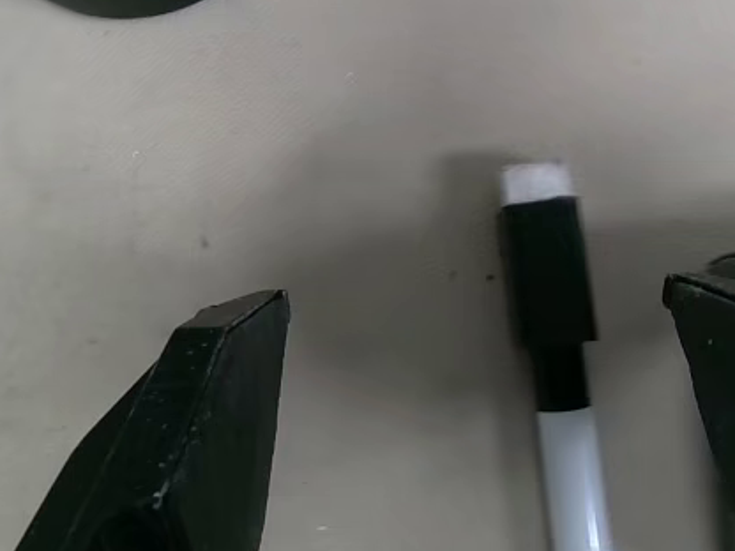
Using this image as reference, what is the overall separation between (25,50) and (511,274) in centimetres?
10.4

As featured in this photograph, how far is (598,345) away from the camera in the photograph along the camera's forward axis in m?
0.121

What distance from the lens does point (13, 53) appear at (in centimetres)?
13.9

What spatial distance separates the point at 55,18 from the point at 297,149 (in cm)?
5.6

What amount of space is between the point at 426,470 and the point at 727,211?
0.071m

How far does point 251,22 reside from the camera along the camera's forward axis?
5.30 inches

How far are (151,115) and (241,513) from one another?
0.281 ft

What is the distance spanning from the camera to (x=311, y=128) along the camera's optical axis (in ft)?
0.432

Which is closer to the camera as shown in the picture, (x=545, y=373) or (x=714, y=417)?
(x=714, y=417)

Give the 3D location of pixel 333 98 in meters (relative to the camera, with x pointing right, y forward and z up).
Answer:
(-0.006, 0.131, 0.034)

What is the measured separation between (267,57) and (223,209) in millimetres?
31

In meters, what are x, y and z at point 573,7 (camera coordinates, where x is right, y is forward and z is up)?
(0.039, 0.125, 0.050)

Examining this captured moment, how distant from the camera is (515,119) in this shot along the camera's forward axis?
12.5cm

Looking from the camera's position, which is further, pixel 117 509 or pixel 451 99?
pixel 451 99

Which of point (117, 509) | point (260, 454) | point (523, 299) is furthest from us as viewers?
point (523, 299)

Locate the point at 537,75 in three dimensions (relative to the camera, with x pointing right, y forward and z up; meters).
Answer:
(0.032, 0.125, 0.037)

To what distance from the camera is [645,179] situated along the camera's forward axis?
0.402 ft

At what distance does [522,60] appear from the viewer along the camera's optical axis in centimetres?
12.6

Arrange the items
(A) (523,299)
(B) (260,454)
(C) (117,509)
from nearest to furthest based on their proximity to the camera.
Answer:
(C) (117,509), (B) (260,454), (A) (523,299)

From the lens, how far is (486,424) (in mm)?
125

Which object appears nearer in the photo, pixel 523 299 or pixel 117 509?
pixel 117 509

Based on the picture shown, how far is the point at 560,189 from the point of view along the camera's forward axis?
11.9 cm
